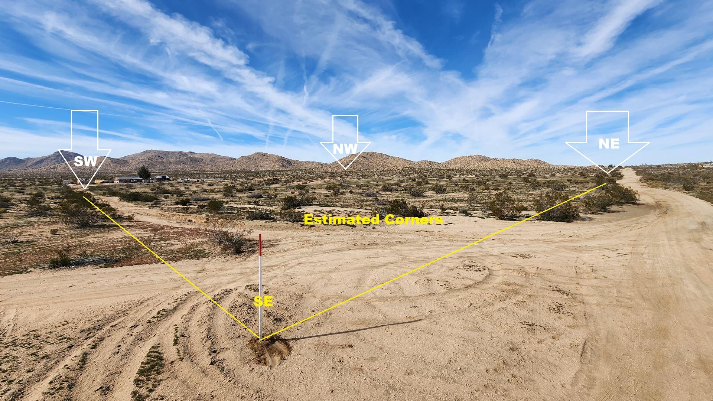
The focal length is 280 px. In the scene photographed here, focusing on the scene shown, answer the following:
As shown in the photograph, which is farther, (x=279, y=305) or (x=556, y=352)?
(x=279, y=305)

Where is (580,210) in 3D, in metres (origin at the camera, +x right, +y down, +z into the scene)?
(18.30, 0.83, 22.45)

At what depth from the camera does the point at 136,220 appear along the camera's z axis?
20.5m

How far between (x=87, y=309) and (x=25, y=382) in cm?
286

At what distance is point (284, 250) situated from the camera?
13.2 meters

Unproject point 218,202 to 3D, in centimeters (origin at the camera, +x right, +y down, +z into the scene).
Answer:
(-1246, 22, 2484)

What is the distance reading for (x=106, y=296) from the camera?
8383 millimetres

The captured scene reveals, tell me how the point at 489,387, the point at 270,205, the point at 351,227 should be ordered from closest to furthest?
the point at 489,387
the point at 351,227
the point at 270,205

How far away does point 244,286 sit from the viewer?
9.18 meters

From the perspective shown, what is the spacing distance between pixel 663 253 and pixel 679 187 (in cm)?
4000

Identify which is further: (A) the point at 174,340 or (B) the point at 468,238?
(B) the point at 468,238

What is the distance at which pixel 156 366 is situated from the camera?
552 cm

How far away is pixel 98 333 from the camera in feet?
21.4

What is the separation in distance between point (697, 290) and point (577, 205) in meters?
18.3

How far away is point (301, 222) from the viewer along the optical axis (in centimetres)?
1964

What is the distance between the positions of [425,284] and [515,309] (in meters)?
2.60

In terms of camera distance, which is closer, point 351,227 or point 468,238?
point 468,238

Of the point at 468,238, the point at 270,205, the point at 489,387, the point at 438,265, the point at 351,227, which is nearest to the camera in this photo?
the point at 489,387

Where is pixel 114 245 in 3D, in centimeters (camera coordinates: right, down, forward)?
(-1188, 224, 1353)

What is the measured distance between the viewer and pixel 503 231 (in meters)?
16.4

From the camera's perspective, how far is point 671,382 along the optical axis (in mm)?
5207

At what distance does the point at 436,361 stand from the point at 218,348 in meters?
4.73

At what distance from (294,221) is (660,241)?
802 inches
